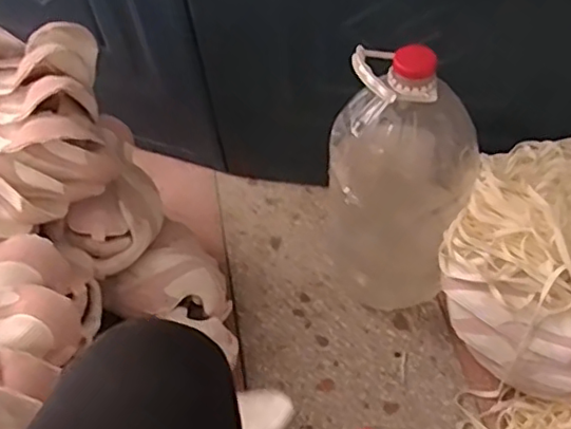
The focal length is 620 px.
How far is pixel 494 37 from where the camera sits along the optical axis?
781 millimetres

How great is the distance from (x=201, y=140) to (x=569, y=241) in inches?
26.76

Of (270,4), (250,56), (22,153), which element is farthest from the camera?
(250,56)

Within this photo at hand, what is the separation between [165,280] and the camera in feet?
2.912

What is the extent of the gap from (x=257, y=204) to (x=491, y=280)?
1.634 ft

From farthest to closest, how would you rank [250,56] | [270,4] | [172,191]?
1. [172,191]
2. [250,56]
3. [270,4]

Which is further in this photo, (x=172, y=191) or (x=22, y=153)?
(x=172, y=191)

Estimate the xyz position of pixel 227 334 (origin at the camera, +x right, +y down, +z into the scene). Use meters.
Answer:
(-0.080, 0.167, 0.867)

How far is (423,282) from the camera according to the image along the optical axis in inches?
38.92

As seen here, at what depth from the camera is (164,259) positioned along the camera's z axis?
900 millimetres

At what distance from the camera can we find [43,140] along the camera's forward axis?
0.698 m

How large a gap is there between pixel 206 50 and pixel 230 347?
45.9 centimetres

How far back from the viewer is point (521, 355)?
749 mm

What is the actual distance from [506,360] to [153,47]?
2.324ft

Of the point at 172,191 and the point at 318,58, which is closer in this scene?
the point at 318,58

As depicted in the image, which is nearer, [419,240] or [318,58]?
[318,58]

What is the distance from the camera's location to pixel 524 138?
0.833 m

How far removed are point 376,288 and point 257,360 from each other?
226 mm

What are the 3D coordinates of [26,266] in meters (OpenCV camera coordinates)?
(-0.288, 0.059, 0.717)

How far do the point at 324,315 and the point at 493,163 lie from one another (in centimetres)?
35.4

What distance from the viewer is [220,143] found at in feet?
3.778

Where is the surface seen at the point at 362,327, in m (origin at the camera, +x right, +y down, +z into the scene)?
(0.122, 0.178, 0.968)

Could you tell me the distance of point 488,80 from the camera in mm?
816
